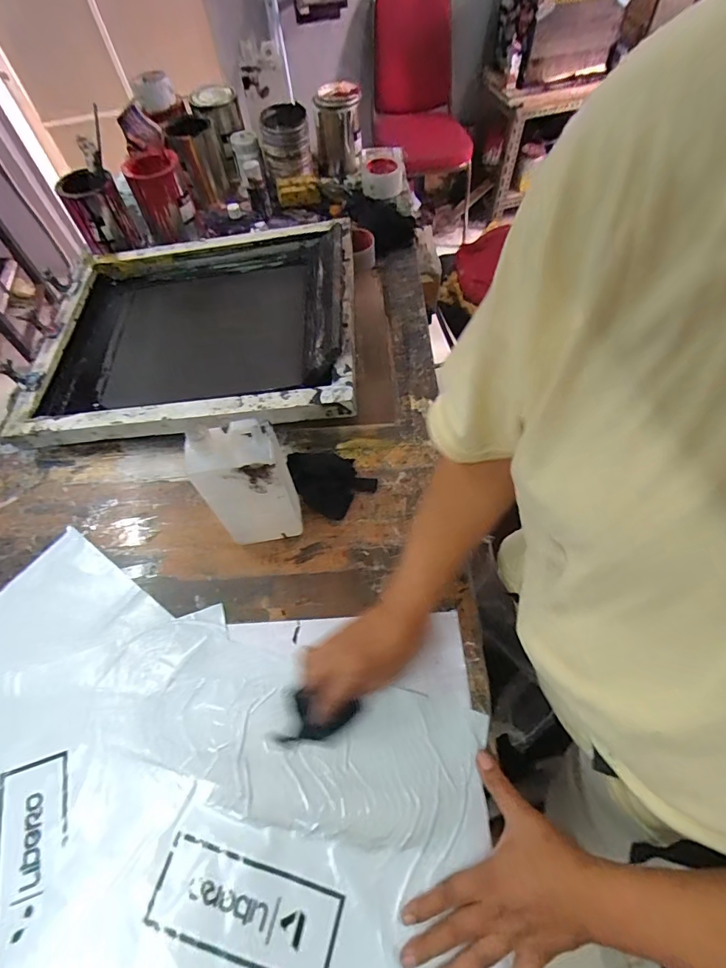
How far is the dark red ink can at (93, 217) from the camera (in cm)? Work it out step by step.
Edge pixels: (77, 170), (116, 252)
Physical span ≈ 19.1 cm
Span in pixels = √((116 − 77)² + (252 − 170)²) = 91 px
Focal length ≈ 450 px
Depth = focal length × physical span ÷ span in pixels = 450 × 19.1 ÷ 91 = 94.5 cm
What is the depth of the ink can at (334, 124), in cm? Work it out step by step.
Edge pixels: (339, 80), (339, 180)
Physical span ≈ 23.5 cm
Span in pixels = 180 − 80 = 100 px
Depth = focal length × physical span ÷ span in pixels = 450 × 23.5 ÷ 100 = 105.8 cm
